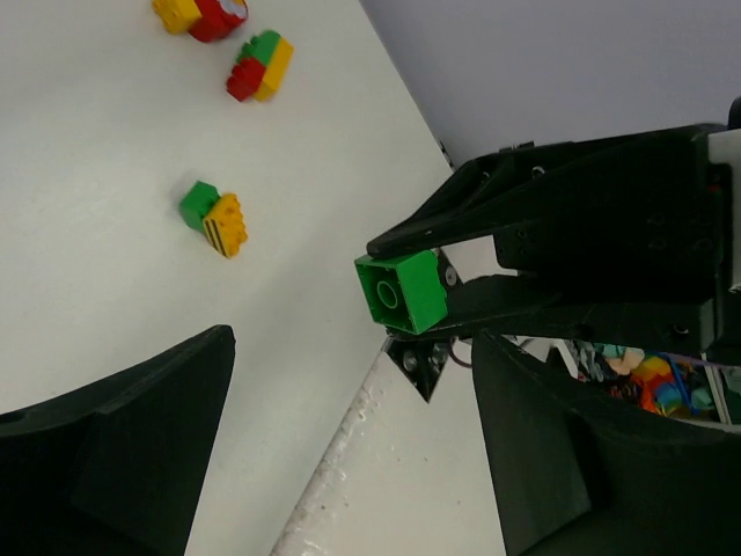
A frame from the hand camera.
[request] Which piece, right or left, would the green lego at column 405, row 292 land in if the picture were sliced top to bottom at a point between the green lego at column 405, row 292 and the green brick at column 261, row 46?
[reply] right
[request] Which direction should the yellow brick at column 284, row 51 be pushed, away from the camera or toward the camera, so it ends up the same distance from the lens as the green lego at column 405, row 292?
[reply] toward the camera
[request] Would the green brick at column 261, row 46 lead if the green brick at column 261, row 46 and the green lego at column 405, row 292 got reeled in toward the camera together?
[reply] no
[request] If the green brick at column 261, row 46 were nudged slightly to the right from the camera's view, would the green brick at column 261, row 46 and the green lego at column 405, row 292 end up closer together or further apart?
[reply] closer together
